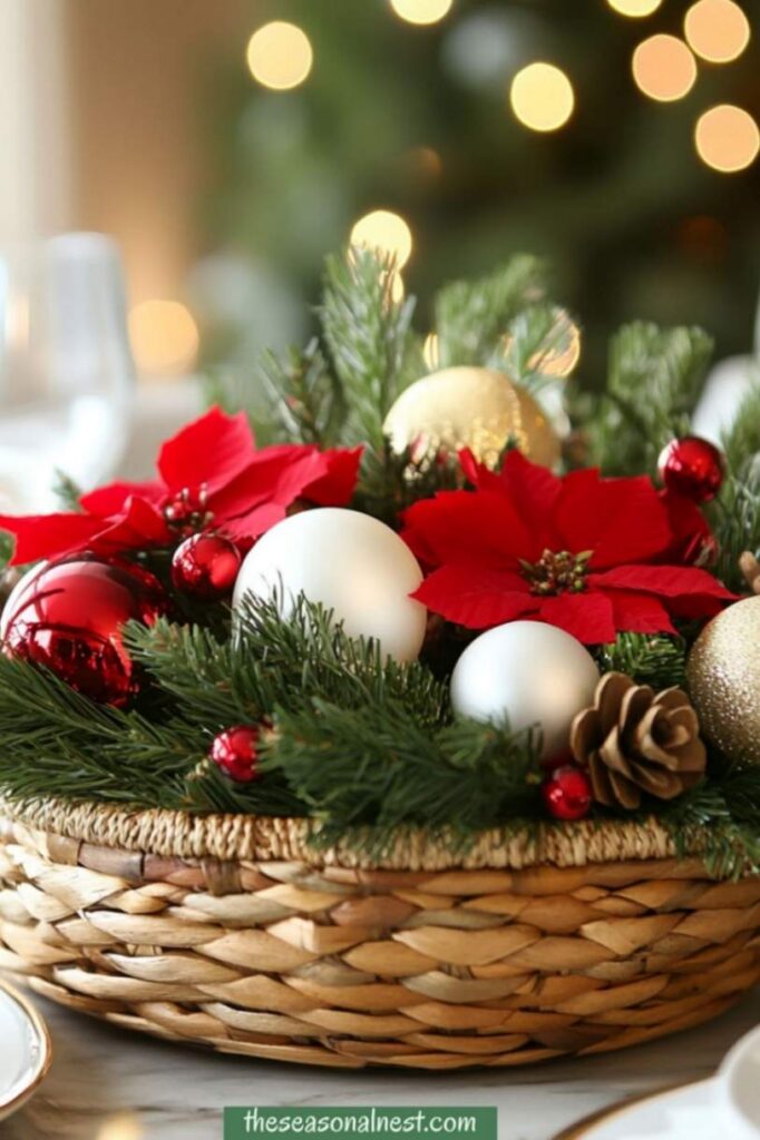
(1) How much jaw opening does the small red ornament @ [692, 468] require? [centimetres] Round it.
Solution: Roughly 3 centimetres.
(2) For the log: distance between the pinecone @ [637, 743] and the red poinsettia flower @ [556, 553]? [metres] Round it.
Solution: Roughly 0.16 metres.
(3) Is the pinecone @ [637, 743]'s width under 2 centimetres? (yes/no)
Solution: No.
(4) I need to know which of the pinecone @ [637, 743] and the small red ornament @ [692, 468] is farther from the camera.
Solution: The small red ornament.
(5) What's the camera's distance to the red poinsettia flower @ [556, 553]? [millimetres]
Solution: Roughly 983 millimetres.
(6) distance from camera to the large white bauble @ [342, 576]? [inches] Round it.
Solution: Roughly 36 inches.
